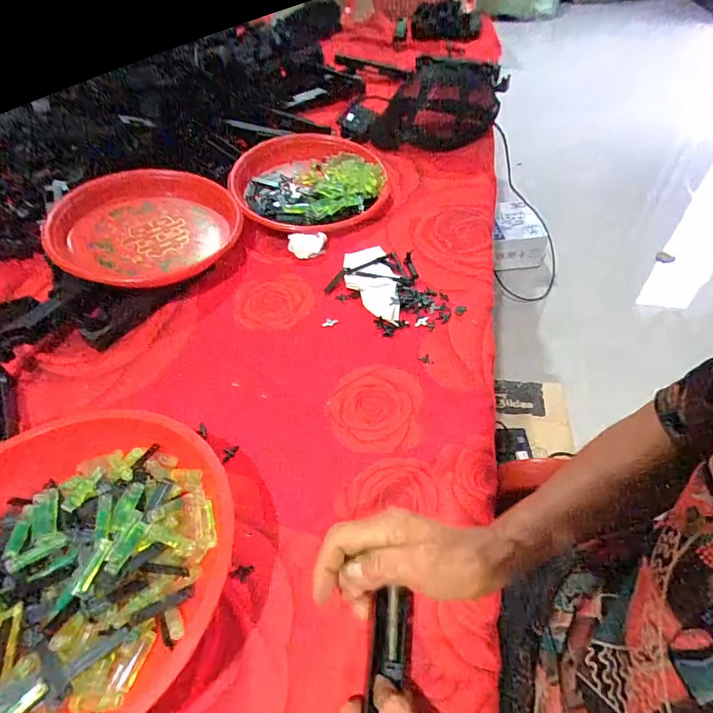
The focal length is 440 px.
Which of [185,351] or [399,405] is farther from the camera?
[185,351]

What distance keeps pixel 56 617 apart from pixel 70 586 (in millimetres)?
21

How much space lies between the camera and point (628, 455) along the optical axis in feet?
1.055

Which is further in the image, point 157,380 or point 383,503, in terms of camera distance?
point 157,380

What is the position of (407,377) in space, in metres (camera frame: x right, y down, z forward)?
(0.058, 0.023, 0.498)

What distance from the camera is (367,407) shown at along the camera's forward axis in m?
0.474

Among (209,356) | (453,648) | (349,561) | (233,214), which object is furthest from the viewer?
(233,214)

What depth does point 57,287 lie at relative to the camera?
0.603m

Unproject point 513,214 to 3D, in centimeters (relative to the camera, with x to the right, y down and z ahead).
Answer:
(49.8, -45.1, 140.9)

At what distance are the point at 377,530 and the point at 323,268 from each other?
41.8cm

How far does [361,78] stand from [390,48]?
0.158 m

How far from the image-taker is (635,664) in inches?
8.71

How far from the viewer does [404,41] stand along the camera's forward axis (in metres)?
1.085

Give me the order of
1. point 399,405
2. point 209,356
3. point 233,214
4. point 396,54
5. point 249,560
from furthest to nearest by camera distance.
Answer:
point 396,54, point 233,214, point 209,356, point 399,405, point 249,560

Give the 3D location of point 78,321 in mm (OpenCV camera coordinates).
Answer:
(-358, -46, 572)

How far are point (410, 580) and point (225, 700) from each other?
0.158 meters

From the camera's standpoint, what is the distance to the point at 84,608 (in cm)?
32.7

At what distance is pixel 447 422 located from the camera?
45.7 centimetres

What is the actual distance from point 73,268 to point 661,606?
0.655m

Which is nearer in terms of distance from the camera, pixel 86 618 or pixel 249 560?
pixel 86 618

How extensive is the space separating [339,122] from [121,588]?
2.779 feet

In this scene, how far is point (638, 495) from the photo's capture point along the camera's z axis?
0.302 metres

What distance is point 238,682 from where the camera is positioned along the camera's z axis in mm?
311
